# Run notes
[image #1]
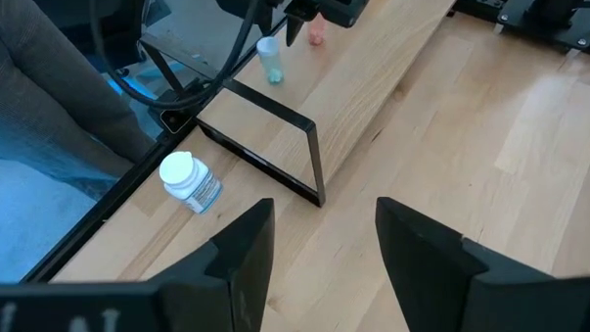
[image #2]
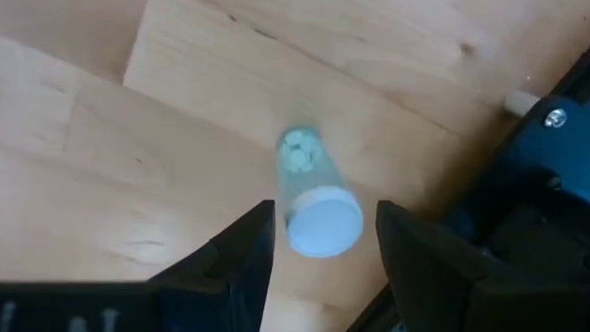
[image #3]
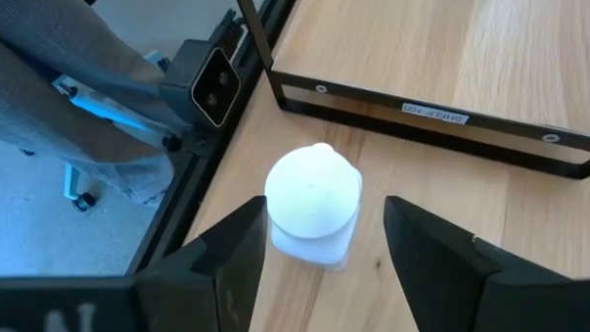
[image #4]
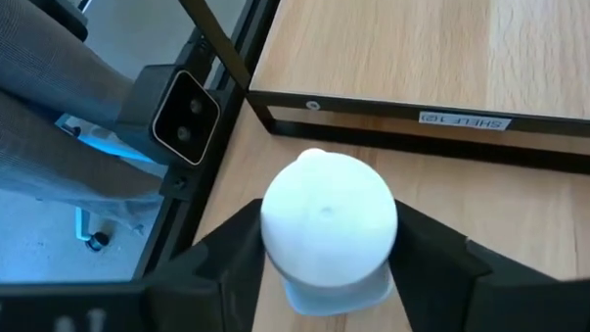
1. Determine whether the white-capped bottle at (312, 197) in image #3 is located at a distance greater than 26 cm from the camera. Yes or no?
No
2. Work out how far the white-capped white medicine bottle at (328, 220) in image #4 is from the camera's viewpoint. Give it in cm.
8.5
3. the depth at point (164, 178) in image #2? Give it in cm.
15.5
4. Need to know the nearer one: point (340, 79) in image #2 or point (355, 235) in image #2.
point (355, 235) in image #2
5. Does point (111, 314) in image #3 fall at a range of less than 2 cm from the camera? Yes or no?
No
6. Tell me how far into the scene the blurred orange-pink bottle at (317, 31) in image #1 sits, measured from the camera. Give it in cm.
44.3
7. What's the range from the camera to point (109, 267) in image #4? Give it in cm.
110.8
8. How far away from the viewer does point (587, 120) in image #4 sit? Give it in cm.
11.8
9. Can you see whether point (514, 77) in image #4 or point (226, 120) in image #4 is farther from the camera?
point (226, 120) in image #4
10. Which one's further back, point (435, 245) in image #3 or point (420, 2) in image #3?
point (420, 2) in image #3
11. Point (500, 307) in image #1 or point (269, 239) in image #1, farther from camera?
point (269, 239) in image #1
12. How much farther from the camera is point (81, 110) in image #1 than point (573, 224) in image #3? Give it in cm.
64.2
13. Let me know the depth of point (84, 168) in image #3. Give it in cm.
84.8
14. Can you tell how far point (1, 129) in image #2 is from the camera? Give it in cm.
13.4
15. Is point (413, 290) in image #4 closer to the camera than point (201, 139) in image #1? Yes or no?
Yes
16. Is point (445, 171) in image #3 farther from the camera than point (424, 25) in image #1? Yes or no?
No
